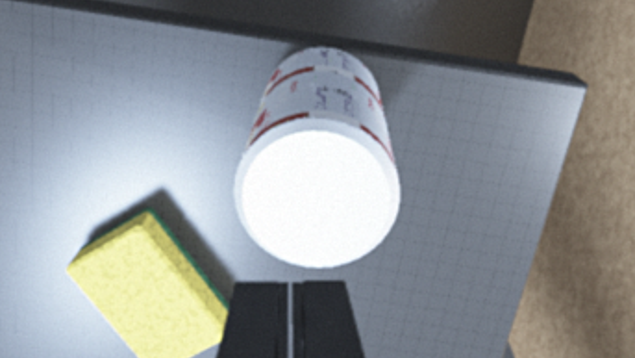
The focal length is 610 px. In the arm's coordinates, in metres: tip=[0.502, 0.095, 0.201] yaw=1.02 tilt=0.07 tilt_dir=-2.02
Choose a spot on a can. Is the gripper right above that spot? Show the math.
Can: pixel (319, 162)
Where the gripper would land: (309, 133)
Offset right in the image ≈ 0.004 m
Offset up in the image ≈ -0.012 m
Image right, in the arm's axes = (cos(yaw), sin(yaw)) = (cos(1.02), sin(1.02)) = (0.523, 0.852)
Image up, in the arm's axes = (-sin(yaw), cos(yaw)) = (-0.852, 0.523)
Move = offset right · image right + offset up · image up = 0.004 · (0.523, 0.852) + (-0.012) · (-0.852, 0.523) = (0.012, -0.003) m
New position = tip + move = (0.502, 0.095) + (0.012, -0.003) = (0.514, 0.092) m
Distance to move = √(0.012² + (-0.003)²) = 0.012 m
Lined up (within 0.02 m)? 0.012 < 0.02, so yes
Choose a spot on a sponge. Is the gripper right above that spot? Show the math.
Sponge: pixel (150, 290)
Where the gripper would land: (309, 133)
Offset right in the image ≈ -0.100 m
Offset up in the image ≈ -0.143 m
Image right, in the arm's axes = (cos(yaw), sin(yaw)) = (cos(1.02), sin(1.02)) = (0.523, 0.852)
Image up, in the arm's axes = (-sin(yaw), cos(yaw)) = (-0.852, 0.523)
Move = offset right · image right + offset up · image up = -0.100 · (0.523, 0.852) + (-0.143) · (-0.852, 0.523) = (0.070, -0.160) m
New position = tip + move = (0.502, 0.095) + (0.070, -0.160) = (0.572, -0.065) m
Distance to move = √(0.070² + (-0.160)²) = 0.175 m
Lined up (within 0.02 m)? 0.175 ≥ 0.02, so no
